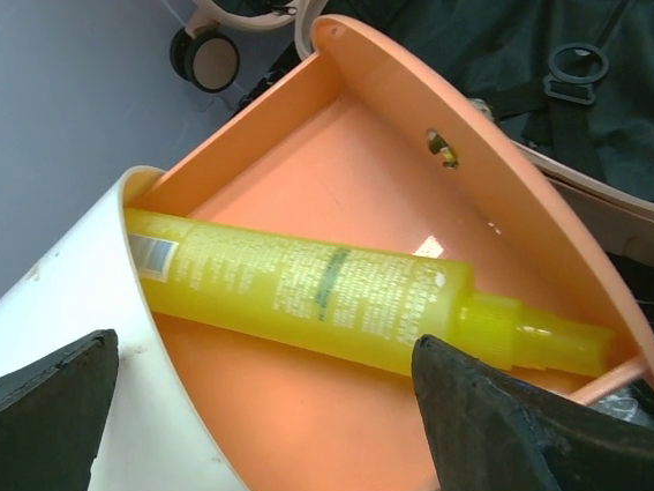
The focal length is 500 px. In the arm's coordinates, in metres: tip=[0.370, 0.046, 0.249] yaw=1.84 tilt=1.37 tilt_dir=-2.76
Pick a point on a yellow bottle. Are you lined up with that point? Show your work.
Yellow bottle: pixel (343, 300)
Going straight down, the gripper lands at: (344, 387)
Offset right in the picture: about 0.015 m
Offset up in the picture: about 0.021 m
Picture right, in the arm's axes = (cos(yaw), sin(yaw)) = (cos(1.84), sin(1.84)) = (-0.266, 0.964)
Picture up, in the arm's axes = (-sin(yaw), cos(yaw)) = (-0.964, -0.266)
Move = offset right * picture right + offset up * picture up = 0.015 * (-0.266, 0.964) + 0.021 * (-0.964, -0.266) = (-0.024, 0.009) m
Goal = tip + move = (0.370, 0.046) + (-0.024, 0.009) = (0.346, 0.055) m
Distance to move = sqrt((-0.024)^2 + 0.009^2) = 0.026 m
Lined up (within 0.02 m)? 0.026 >= 0.02, so no
